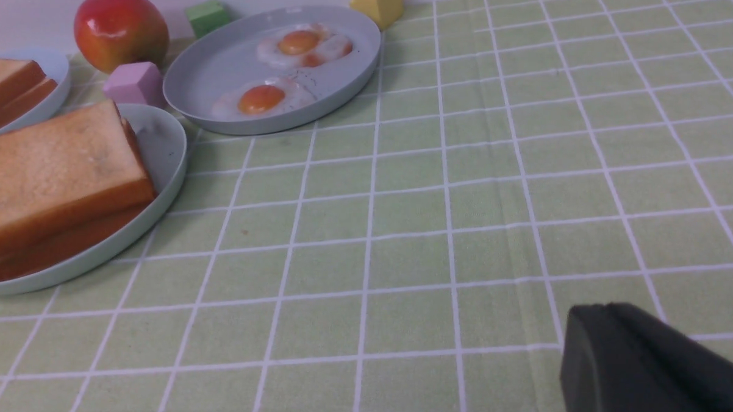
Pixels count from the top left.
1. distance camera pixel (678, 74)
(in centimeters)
The camera is 39.0 cm from pixel (678, 74).
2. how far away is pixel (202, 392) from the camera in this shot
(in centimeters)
Its depth is about 27.5 cm.
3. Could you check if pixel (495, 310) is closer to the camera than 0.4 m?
yes
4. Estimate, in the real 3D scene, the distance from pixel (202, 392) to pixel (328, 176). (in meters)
Somewhere around 0.163 m.
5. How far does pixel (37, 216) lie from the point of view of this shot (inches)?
13.0 in.
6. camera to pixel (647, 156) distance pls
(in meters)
Somewhere near 0.335 m.
